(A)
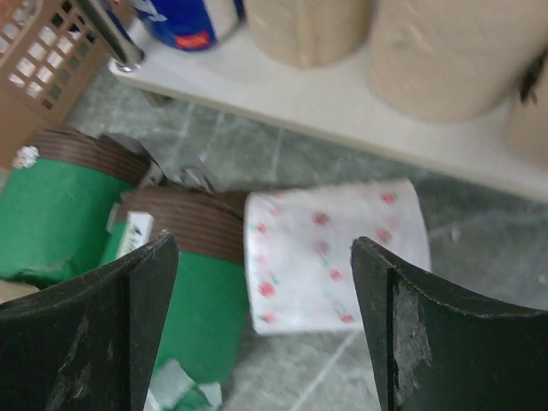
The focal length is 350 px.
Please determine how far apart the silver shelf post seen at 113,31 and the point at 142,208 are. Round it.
17 cm
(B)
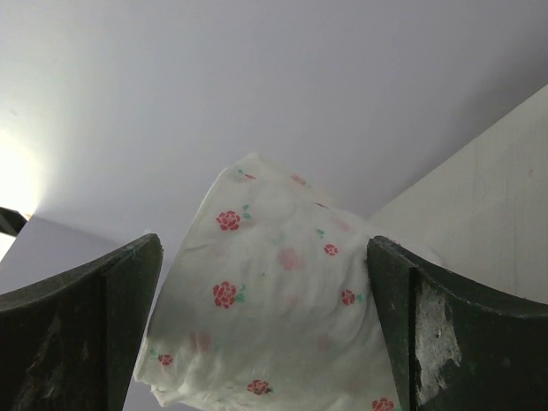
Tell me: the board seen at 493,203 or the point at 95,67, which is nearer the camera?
the board seen at 493,203
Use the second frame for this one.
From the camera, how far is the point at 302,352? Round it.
12 cm
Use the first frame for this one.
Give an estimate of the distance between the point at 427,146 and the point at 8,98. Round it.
39 cm
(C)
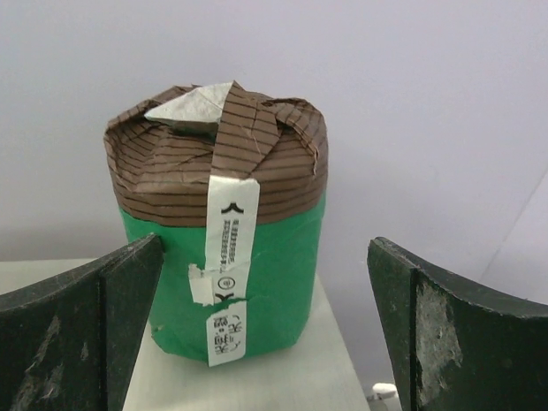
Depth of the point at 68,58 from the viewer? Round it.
23 cm
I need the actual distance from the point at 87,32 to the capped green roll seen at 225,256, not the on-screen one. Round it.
18 cm
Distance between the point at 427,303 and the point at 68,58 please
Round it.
25 cm
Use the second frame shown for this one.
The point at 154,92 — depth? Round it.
32 cm
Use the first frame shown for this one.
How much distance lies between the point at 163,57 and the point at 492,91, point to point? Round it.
29 cm
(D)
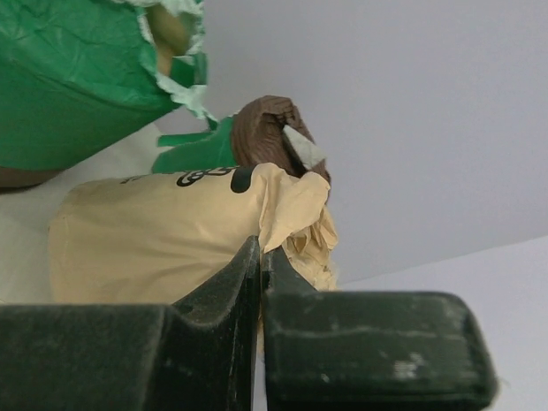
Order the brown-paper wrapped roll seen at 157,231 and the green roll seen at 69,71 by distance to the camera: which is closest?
the green roll
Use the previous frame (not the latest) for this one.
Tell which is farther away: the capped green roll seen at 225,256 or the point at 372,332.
the point at 372,332
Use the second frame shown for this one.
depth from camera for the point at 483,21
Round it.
19 cm
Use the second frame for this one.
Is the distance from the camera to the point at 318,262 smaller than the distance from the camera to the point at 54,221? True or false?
true
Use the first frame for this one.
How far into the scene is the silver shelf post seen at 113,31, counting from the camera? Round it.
30 cm
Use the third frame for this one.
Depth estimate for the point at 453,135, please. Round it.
31 cm
